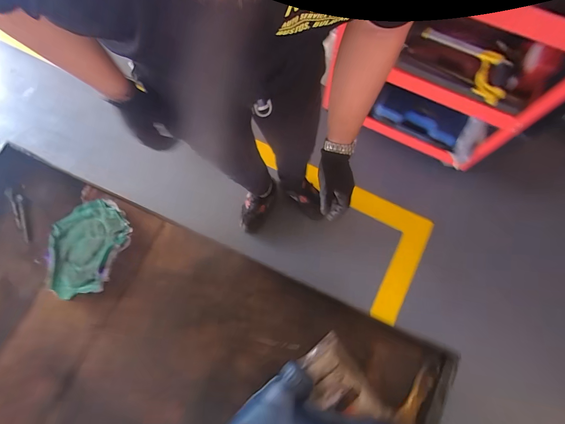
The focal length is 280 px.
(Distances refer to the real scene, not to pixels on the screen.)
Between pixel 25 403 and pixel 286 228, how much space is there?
1042 mm

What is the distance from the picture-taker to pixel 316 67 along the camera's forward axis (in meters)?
1.095

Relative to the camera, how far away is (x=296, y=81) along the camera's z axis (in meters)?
1.131

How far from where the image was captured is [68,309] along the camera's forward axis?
44.4cm

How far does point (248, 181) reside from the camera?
1.060m

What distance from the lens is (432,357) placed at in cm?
40.1

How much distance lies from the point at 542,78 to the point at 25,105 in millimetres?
2240

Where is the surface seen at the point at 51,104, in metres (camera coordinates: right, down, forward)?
(-1.203, -0.561, 1.479)

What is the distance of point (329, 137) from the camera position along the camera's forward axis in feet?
1.875

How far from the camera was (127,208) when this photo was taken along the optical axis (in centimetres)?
49.4

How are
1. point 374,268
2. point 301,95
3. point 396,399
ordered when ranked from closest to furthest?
point 396,399 → point 301,95 → point 374,268

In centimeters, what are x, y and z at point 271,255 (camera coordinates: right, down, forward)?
(-4.9, 20.0, 131.2)

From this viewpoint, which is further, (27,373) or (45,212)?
(45,212)

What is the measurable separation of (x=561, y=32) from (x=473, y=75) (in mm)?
227

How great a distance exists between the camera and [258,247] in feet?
4.247

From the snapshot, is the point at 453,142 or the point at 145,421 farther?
the point at 453,142

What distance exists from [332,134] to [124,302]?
0.472m

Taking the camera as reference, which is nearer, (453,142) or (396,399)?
(396,399)

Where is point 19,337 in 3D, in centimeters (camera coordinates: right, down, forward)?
(-40.9, 19.5, 44.2)

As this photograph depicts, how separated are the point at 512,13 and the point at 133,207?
4.070 feet

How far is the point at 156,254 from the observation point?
1.535 feet

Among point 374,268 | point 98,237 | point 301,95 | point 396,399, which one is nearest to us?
point 396,399

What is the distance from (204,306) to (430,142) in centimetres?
120.6
